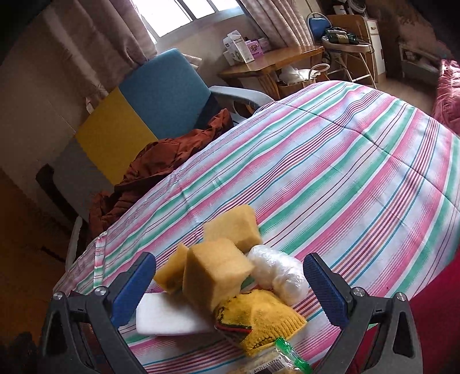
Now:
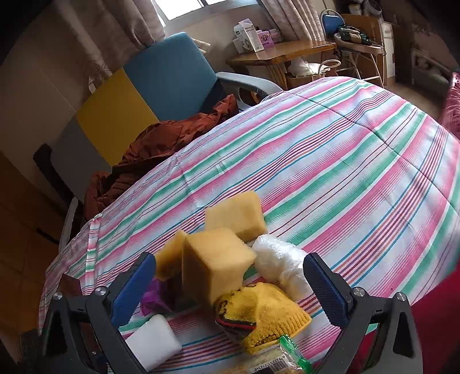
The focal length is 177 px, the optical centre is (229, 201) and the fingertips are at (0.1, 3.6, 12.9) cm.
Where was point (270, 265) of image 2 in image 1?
[263, 272]
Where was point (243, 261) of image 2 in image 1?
[243, 270]
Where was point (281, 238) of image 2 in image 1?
[274, 248]
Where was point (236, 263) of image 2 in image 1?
[236, 271]
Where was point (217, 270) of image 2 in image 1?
[220, 279]
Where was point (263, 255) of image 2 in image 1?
[257, 263]
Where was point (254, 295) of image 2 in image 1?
[249, 301]
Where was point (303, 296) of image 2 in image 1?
[297, 300]
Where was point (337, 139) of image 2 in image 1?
[327, 145]
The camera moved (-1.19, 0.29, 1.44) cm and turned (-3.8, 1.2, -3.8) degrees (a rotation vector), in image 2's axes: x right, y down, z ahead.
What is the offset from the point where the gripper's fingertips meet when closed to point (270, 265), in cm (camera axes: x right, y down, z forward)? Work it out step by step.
Same point in image 1: (263, 272)
Lens distortion: small
With the camera's turn undone = (263, 272) rotated by (3.8, -1.2, 3.8) degrees = (254, 260)
Shift in x = 254 − 270 = -16 px
Pixels from centre = 254 − 229 = 25 px
Depth = (focal length × move right − pixels from centre × move ahead) ÷ shift = (177 × (-1.19) − 25 × 1.44) ÷ (-16) = (-210.63 − 36) ÷ (-16) = -246.63 ÷ (-16) = 15.4 cm
Right of the camera ≈ 3.8 cm
Down from the camera ≈ 5.9 cm
From the fingertips = (right, down, depth) − fingertips = (3.8, 5.9, 15.4) − (0.1, 3.6, 12.9) = (3.7, 2.3, 2.5) cm
Is that point where the fingertips would close? no
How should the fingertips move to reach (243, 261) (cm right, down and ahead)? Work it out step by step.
Same point in image 1: (243, 270)
Lens distortion: small
With the camera's turn undone = (243, 270) rotated by (3.8, -1.2, 3.8) degrees = (235, 257)
Shift in x = 235 − 243 = -8 px, too small to triangulate
Depth ≈ 14.4 cm
Right of the camera ≈ 1.2 cm
Down from the camera ≈ 5.1 cm
From the fingertips = (right, down, depth) − fingertips = (1.2, 5.1, 14.4) − (0.1, 3.6, 12.9) = (1.1, 1.5, 1.5) cm
Is that point where the fingertips would close? maybe
